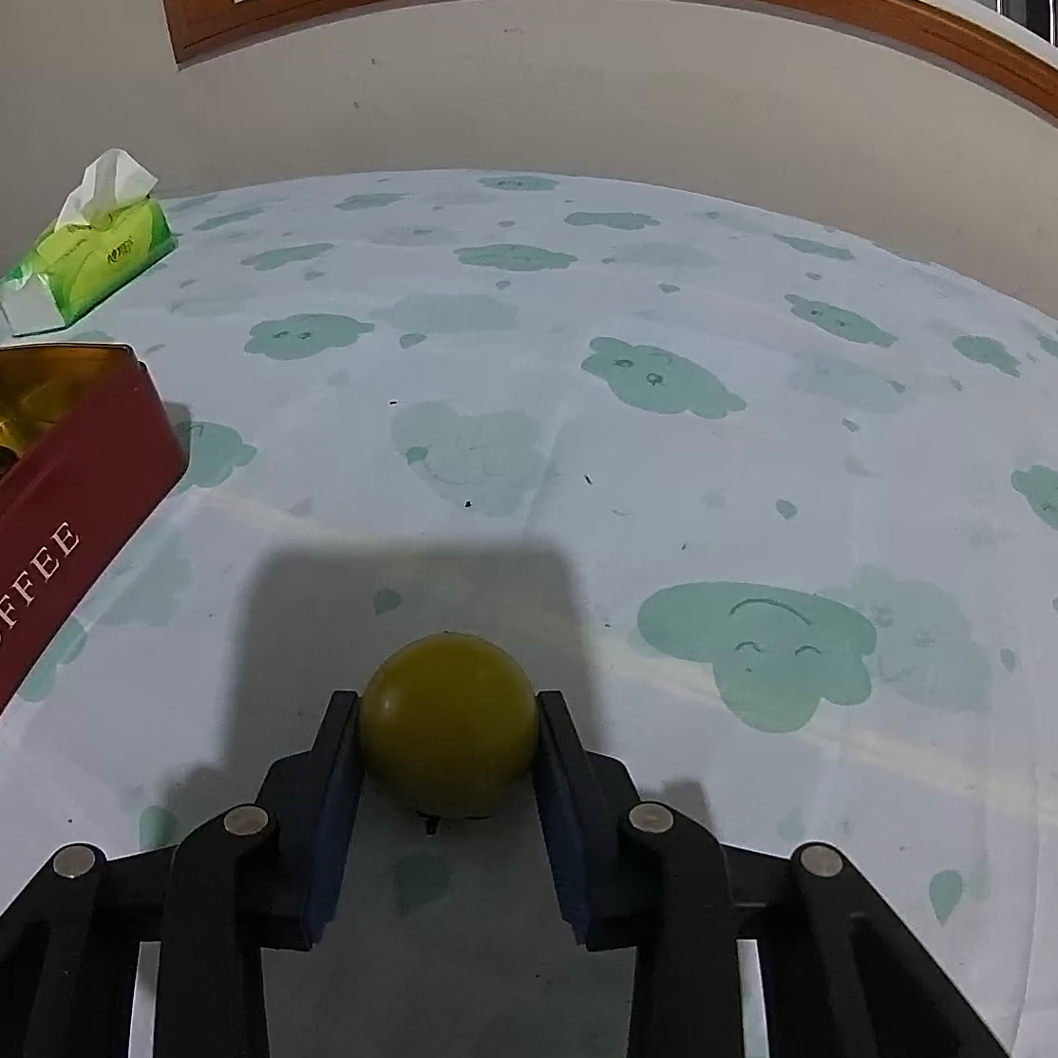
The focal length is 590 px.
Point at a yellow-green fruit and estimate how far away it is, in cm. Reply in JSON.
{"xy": [447, 732], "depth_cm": 9.7}
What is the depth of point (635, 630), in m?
0.141
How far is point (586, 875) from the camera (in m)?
0.067
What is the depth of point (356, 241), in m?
0.349
